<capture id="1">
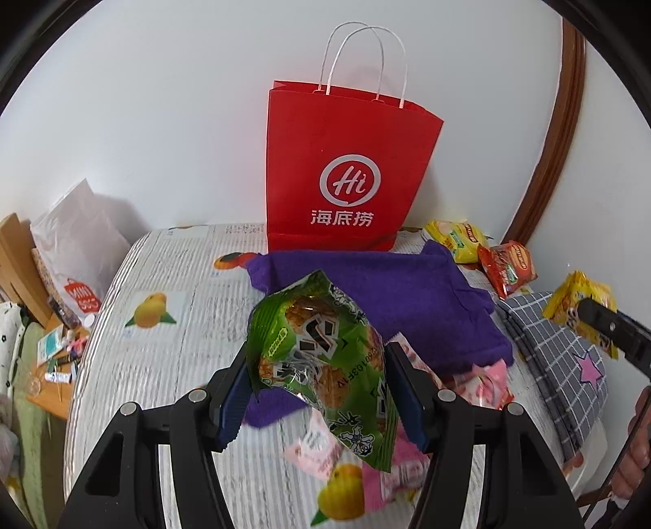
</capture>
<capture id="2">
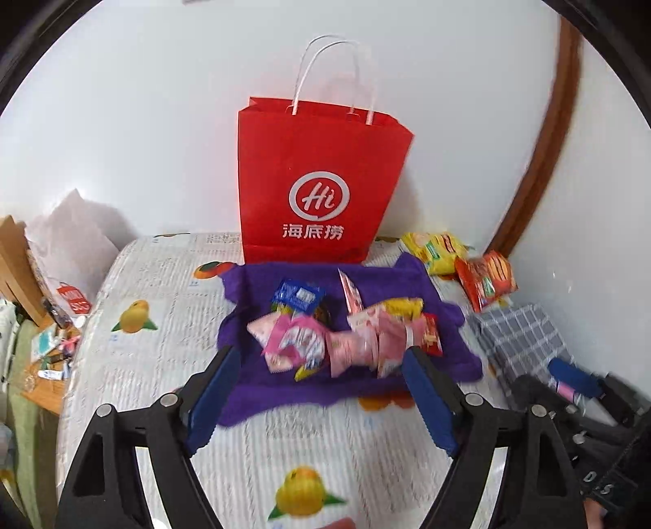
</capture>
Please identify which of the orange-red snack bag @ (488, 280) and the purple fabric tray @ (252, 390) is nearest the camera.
the purple fabric tray
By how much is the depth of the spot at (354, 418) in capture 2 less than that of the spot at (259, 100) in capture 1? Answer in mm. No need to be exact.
45mm
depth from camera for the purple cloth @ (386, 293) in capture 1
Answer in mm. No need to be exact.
382mm
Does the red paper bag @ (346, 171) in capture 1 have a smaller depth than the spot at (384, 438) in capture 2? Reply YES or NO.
NO
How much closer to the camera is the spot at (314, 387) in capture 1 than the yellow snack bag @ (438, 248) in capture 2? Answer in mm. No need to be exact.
403mm
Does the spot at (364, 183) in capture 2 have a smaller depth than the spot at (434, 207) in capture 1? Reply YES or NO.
YES
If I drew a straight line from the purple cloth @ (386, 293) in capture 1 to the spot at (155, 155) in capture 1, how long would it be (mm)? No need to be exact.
482mm
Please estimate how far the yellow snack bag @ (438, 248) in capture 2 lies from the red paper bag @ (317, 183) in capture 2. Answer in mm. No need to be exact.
310mm
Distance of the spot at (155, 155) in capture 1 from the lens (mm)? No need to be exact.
340mm
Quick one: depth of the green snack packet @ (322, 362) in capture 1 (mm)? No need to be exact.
82mm
